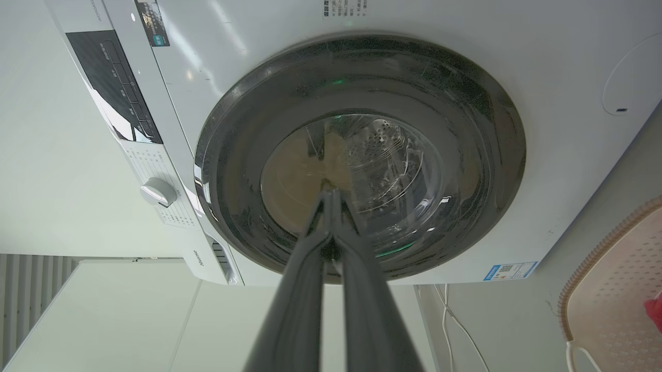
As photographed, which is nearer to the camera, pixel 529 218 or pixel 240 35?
pixel 240 35

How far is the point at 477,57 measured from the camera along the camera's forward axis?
0.304 meters

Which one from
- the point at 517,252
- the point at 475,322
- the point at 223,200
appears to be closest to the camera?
the point at 223,200

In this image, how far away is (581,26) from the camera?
28.9cm

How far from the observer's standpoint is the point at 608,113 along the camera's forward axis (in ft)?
1.173

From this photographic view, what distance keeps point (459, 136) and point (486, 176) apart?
8.2 centimetres

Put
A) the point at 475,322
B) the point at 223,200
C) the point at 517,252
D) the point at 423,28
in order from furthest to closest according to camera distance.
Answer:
the point at 475,322 > the point at 517,252 > the point at 223,200 > the point at 423,28

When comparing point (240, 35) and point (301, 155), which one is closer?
point (240, 35)

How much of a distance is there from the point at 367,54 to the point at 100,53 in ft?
1.150

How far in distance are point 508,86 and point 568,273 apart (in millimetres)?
462

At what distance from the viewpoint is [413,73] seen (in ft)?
0.945

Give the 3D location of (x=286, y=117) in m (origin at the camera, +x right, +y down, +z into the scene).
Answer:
(-0.055, -0.085, 0.323)

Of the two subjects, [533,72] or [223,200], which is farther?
[223,200]

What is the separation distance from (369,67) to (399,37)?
0.048 m

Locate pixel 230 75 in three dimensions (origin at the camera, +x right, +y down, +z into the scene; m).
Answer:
(-0.121, -0.134, 0.311)

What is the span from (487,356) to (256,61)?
105.7 centimetres

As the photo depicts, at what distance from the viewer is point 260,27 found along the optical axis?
282 millimetres

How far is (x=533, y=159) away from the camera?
0.398m

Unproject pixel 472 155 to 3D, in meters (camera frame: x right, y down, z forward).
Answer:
(0.201, -0.040, 0.354)

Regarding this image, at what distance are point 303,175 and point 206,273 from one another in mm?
344

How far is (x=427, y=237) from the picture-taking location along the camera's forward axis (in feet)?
1.558

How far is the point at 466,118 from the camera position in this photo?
1.059 feet

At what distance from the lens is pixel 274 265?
0.496 m
